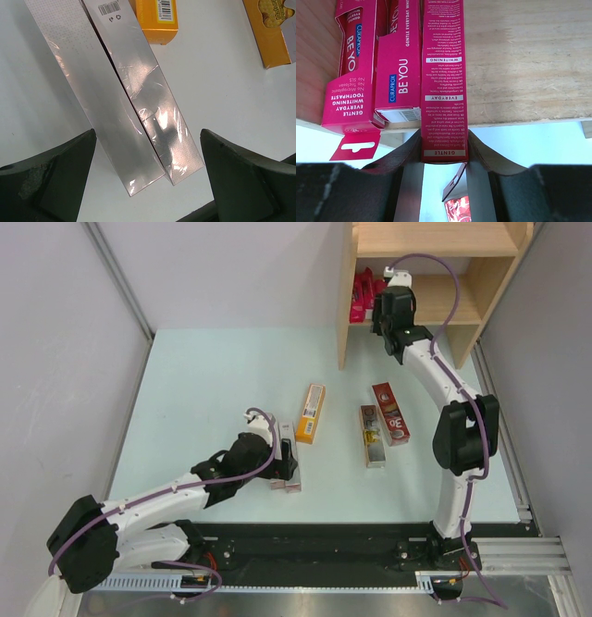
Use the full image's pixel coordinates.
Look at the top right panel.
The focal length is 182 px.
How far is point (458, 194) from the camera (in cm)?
32.3
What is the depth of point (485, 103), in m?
0.165
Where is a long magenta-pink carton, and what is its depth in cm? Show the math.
Pixel: (444, 83)
Edge pixels: (422, 82), (465, 81)
Size in the image = √((465 - 422)² + (82 - 81)²) = 43 px
Real size ≈ 3.2 cm
Depth = focal length · real size / size in the image = 182 · 3.2 / 43 = 13.5 cm
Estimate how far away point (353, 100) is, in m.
0.129
